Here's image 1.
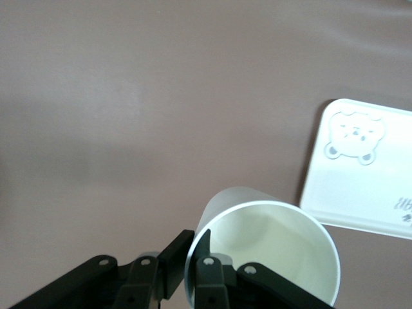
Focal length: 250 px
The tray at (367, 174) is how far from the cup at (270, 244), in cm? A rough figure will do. Straight line: 35 cm.
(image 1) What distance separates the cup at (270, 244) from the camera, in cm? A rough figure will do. Its depth is about 19 cm.
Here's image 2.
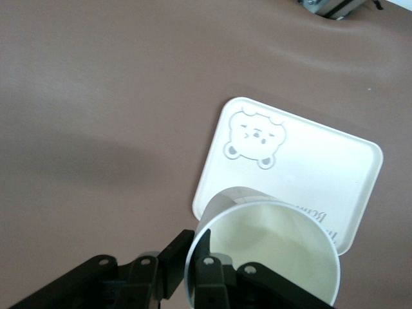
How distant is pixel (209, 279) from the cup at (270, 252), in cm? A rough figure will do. Best guess: 11 cm.
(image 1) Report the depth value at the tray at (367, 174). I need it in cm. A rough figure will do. Around 44 cm.
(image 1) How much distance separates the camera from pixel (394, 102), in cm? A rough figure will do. Pixel (394, 102) sits about 43 cm away.
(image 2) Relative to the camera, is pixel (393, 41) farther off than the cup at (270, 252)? Yes
